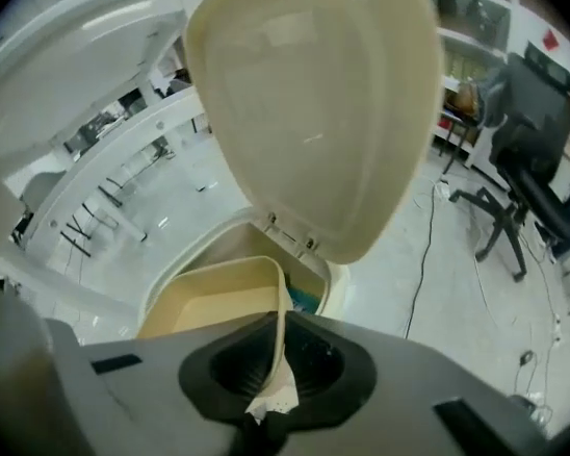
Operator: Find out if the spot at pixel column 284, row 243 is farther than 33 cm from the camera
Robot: Nope
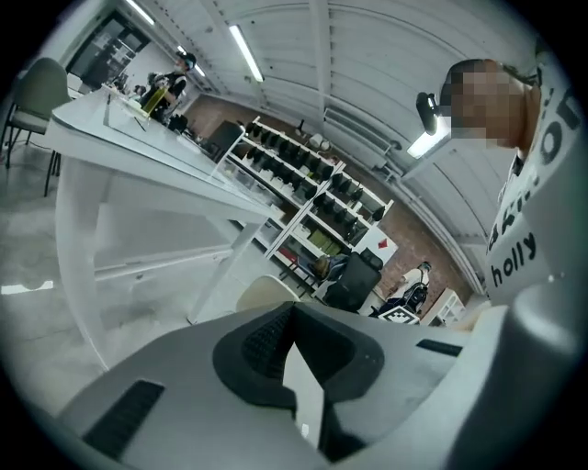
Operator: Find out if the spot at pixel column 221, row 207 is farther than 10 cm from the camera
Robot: Yep
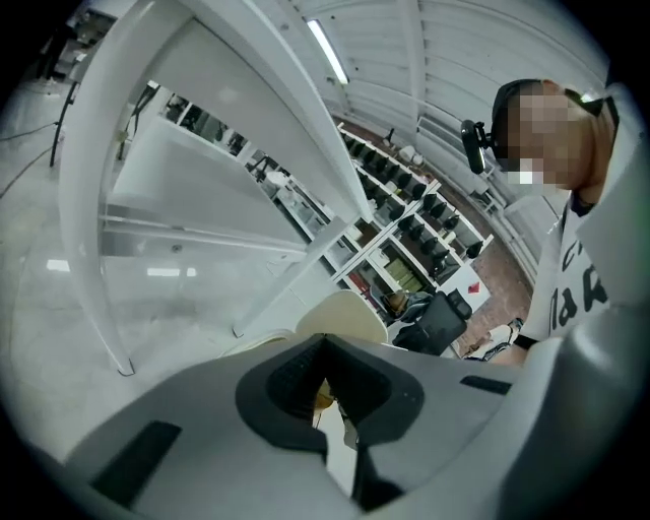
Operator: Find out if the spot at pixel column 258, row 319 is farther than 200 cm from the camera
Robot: Nope
